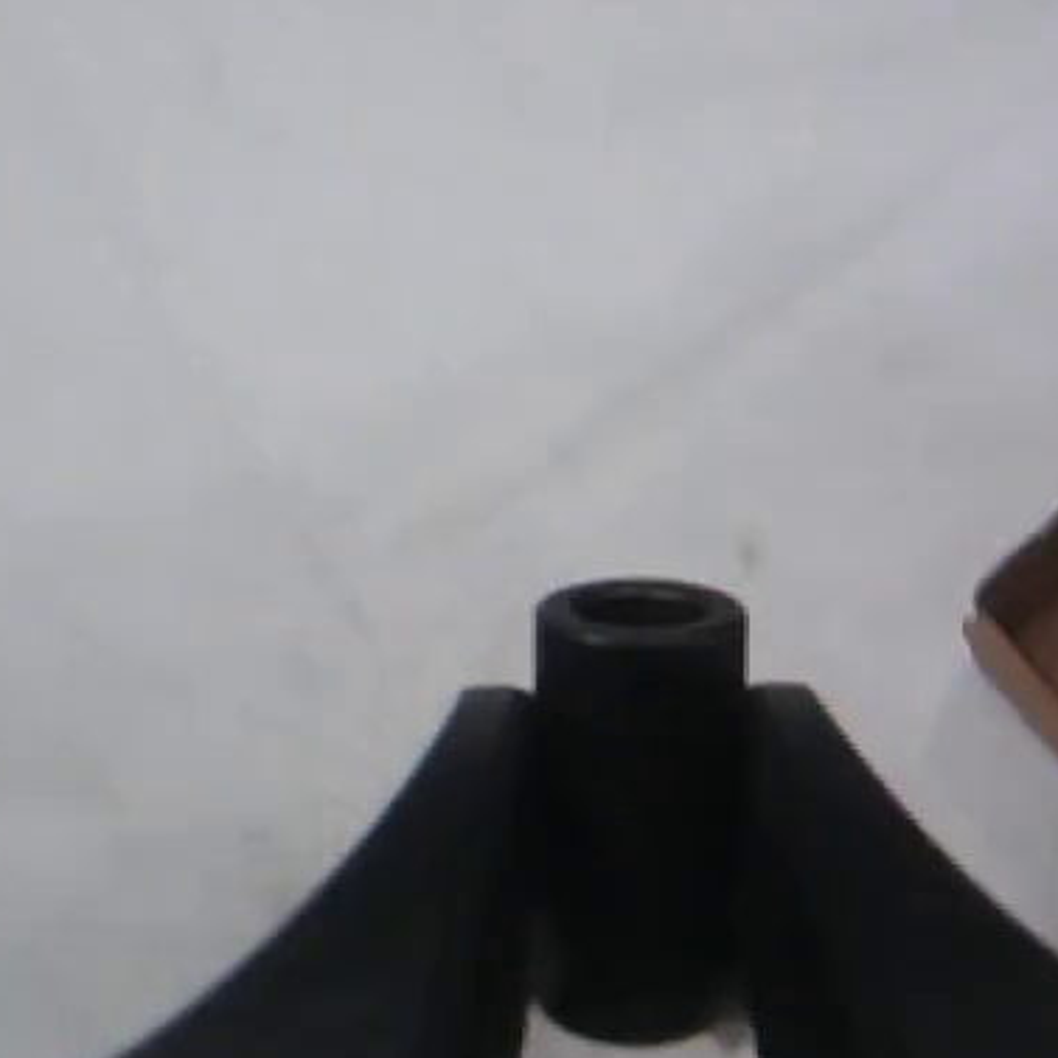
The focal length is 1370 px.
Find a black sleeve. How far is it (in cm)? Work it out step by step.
Pixel: (638, 775)
Endpoints: (639, 579), (639, 1042)
Apparent span = 1042 - 579 = 463 px
Real span ~ 3.7 cm
Distance = focal length * real span / apparent span = 1370 * 3.7 / 463 = 10.9 cm
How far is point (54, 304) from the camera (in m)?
0.477
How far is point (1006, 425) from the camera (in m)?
0.389
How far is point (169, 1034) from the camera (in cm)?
6.9
